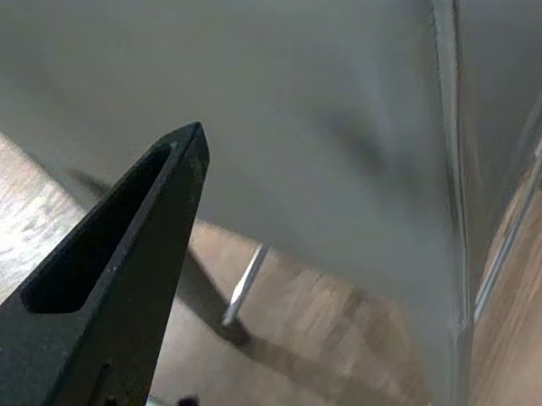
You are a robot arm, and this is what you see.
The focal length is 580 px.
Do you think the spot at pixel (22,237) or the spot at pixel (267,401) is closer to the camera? spot at pixel (267,401)
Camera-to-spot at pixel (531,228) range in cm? 86.0
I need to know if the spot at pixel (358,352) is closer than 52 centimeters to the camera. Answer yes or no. No
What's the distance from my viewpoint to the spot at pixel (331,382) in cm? 84.7
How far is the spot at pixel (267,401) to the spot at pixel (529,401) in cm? 36.2
